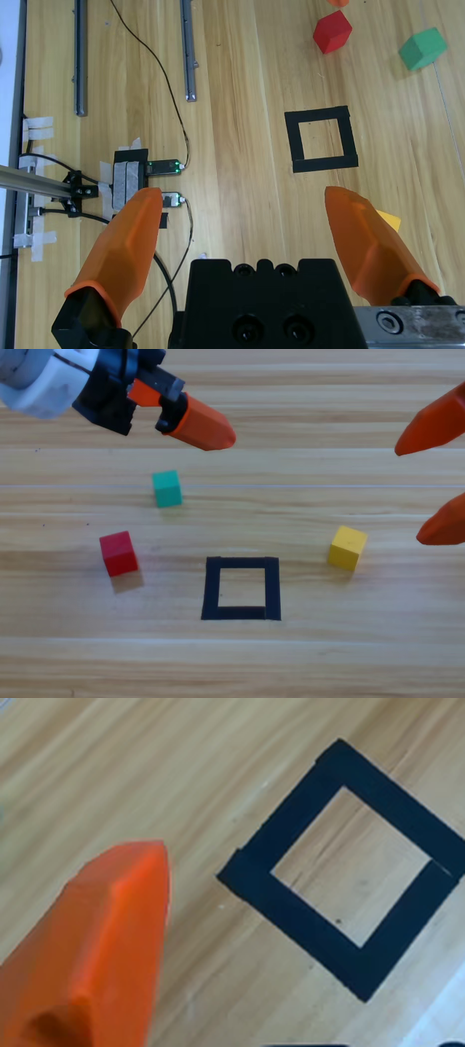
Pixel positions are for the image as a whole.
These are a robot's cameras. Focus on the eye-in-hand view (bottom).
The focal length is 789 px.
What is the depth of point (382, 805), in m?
0.432
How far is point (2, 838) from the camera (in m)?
0.418
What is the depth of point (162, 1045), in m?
0.399
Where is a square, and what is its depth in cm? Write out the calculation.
Pixel: (310, 928)
Edge pixels: (277, 807), (421, 927)
Span in the image = √((421 - 277)² + (927 - 807)²) = 187 px
Real span ≈ 10.1 cm
Distance from the camera = focal length · real span / span in the image = 789 · 10.1 / 187 = 42.6 cm
